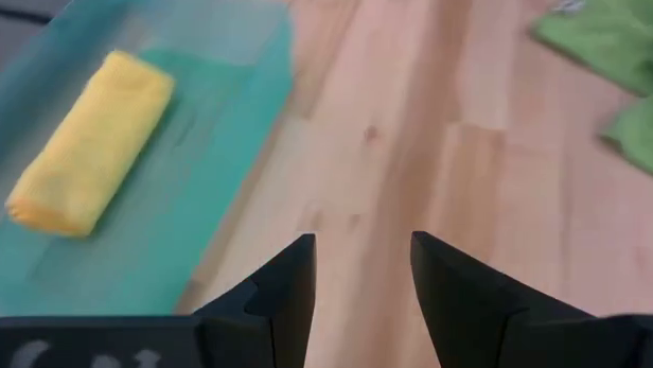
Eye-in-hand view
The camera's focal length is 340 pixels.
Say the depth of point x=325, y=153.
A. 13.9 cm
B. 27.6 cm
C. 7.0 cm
B
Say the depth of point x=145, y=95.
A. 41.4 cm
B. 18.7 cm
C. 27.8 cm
C
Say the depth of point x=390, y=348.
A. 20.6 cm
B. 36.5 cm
A
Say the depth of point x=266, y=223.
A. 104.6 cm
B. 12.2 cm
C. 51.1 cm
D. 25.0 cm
D
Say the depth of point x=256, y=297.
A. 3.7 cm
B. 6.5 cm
B
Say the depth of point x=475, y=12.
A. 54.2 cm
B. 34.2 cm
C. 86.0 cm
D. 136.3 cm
B
